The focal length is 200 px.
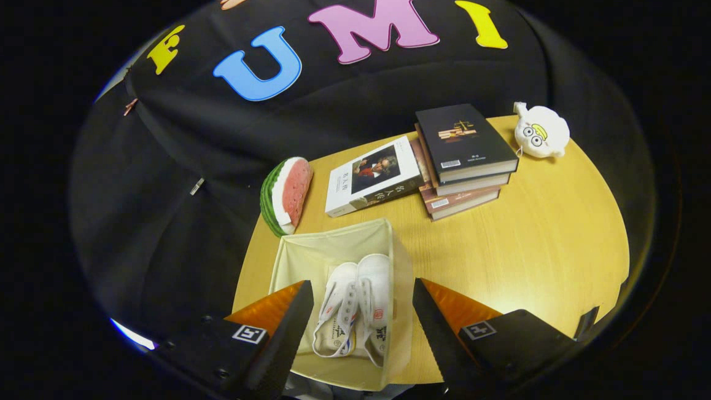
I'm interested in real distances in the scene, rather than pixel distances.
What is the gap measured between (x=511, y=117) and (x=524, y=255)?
0.538m

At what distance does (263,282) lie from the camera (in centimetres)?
51.1

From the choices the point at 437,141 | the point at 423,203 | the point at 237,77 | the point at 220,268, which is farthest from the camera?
the point at 220,268

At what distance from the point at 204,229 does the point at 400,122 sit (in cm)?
108.2

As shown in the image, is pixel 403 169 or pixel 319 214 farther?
pixel 319 214

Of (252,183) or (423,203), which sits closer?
(423,203)

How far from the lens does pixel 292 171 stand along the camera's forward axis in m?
0.584

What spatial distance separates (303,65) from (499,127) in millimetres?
674

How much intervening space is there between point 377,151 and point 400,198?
0.162 m

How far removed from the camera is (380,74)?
0.537 m

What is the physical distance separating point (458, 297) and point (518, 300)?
0.890 ft

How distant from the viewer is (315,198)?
0.627 metres

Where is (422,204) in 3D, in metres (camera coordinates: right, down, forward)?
(0.151, 0.011, 0.440)

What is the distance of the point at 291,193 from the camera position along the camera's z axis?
0.561 m

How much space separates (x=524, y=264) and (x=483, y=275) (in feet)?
0.281

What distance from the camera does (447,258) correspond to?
1.106 feet

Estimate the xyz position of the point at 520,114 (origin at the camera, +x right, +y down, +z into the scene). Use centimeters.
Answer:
(43.1, -26.8, 34.9)

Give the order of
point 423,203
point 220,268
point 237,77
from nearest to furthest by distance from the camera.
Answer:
point 423,203 < point 237,77 < point 220,268

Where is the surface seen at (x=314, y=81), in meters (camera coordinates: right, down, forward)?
(-0.144, -0.464, 0.565)

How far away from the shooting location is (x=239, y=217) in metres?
1.014

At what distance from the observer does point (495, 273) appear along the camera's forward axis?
272 mm

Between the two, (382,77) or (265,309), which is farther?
(382,77)

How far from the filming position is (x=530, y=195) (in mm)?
316
